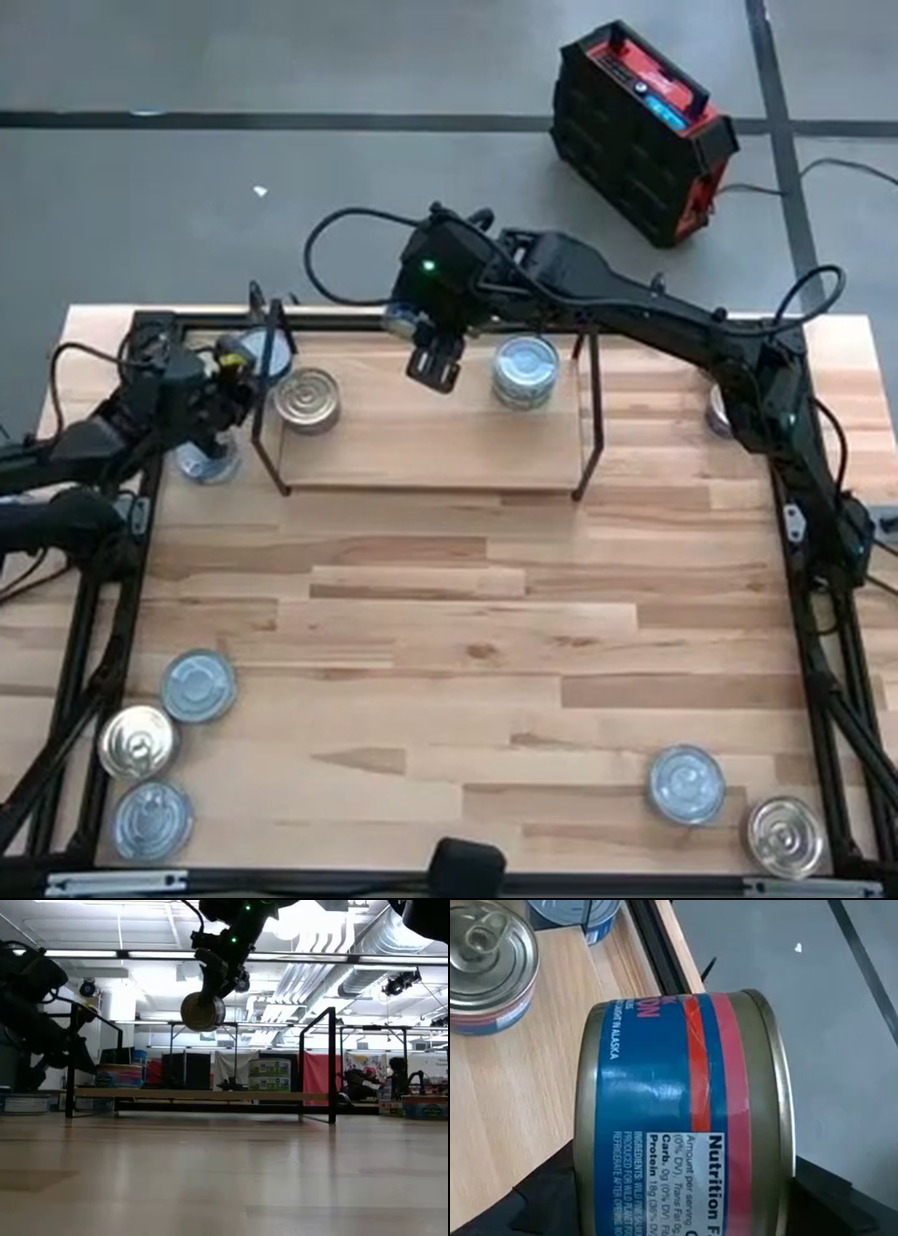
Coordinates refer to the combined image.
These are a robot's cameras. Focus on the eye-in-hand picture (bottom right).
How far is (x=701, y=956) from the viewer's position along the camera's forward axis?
1556mm

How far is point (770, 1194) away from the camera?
0.080 meters

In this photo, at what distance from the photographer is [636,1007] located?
0.315ft

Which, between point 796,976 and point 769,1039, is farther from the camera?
point 796,976

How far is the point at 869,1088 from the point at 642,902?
1454 millimetres

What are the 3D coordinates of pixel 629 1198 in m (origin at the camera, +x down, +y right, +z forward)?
(0.026, -0.009, 0.080)

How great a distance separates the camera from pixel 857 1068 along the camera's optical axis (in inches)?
63.58

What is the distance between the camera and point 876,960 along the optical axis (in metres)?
1.839

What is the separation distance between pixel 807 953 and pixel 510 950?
5.444ft

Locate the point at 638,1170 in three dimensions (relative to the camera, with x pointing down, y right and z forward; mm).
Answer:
(20, -7, 79)

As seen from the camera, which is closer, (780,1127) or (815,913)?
(780,1127)

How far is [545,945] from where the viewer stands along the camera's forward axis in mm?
312

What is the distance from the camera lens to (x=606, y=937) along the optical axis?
0.384 metres

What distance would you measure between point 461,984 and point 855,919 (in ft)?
6.501

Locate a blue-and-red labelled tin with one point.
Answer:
(684, 1143)

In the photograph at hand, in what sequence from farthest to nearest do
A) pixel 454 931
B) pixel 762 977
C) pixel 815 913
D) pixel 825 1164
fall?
pixel 815 913
pixel 762 977
pixel 825 1164
pixel 454 931

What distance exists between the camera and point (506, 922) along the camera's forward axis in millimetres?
254

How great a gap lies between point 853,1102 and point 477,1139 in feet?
5.013
